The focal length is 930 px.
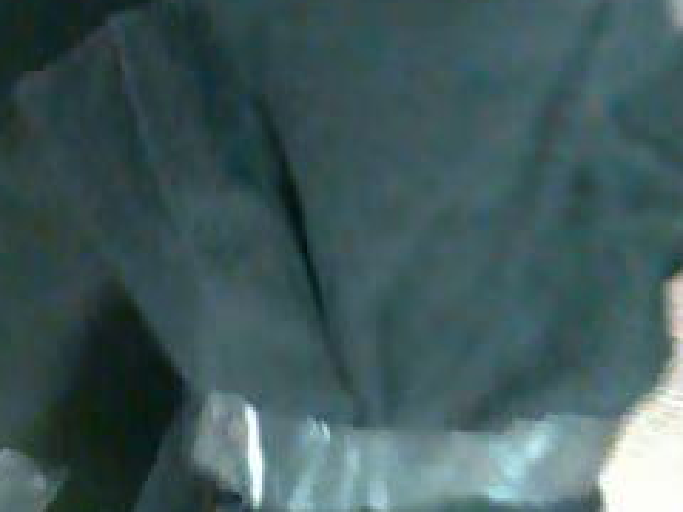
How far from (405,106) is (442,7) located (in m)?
0.015

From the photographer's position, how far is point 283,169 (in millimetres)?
134

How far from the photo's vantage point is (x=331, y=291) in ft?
0.445

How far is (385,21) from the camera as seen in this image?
0.443ft

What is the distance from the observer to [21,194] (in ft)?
0.472

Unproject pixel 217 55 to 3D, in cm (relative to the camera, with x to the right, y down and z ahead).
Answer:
(-1.8, -2.9, 13.1)

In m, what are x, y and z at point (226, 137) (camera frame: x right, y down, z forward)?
(-0.016, -0.017, 0.130)

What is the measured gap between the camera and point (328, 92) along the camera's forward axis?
13.3cm

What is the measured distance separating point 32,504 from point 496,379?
0.080 metres

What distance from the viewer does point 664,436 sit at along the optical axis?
0.781ft

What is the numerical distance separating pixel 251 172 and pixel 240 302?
0.019m

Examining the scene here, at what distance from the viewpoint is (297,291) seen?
0.135 meters

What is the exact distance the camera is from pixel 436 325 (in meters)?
0.143

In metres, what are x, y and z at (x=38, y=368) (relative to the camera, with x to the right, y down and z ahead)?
(-0.051, 0.019, 0.150)

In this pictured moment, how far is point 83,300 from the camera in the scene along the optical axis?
14.9 centimetres
